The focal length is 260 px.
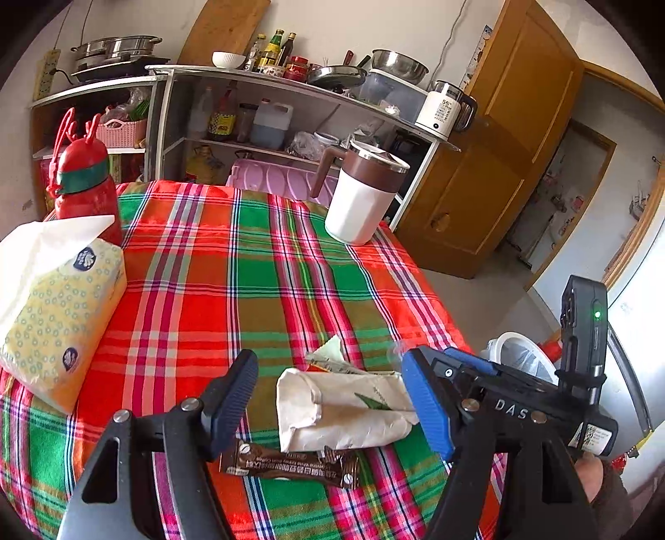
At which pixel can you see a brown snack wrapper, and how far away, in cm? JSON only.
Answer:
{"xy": [291, 465], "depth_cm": 13.4}

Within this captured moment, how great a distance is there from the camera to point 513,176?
42.41 inches

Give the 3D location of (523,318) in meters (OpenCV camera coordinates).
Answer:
(1.572, 0.262, 1.616)

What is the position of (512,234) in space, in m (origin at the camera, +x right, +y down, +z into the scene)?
(2.300, -0.639, 2.551)

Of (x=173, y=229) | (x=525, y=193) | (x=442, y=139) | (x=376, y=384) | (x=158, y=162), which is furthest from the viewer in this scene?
(x=525, y=193)

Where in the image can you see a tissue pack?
(54,303)

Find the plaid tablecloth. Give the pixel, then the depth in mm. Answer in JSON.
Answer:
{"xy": [249, 283], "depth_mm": 247}

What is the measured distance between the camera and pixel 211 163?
1.01 meters

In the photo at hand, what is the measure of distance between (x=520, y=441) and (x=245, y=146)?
1.20m

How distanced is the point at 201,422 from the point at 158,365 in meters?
0.12

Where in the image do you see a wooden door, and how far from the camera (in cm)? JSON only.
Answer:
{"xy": [499, 146], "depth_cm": 94.4}

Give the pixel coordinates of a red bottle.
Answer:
(85, 187)

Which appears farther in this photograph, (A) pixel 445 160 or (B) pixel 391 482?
(A) pixel 445 160

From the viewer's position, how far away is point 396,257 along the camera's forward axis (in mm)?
385

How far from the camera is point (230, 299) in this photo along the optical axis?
0.737 ft

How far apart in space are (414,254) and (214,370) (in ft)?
4.45

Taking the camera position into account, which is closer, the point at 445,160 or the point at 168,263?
the point at 168,263

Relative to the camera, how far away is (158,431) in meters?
0.06

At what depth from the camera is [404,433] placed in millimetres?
148

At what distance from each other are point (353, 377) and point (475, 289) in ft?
5.80

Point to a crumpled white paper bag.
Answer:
(345, 411)

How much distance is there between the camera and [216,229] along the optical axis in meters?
0.29

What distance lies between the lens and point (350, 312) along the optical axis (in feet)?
0.87
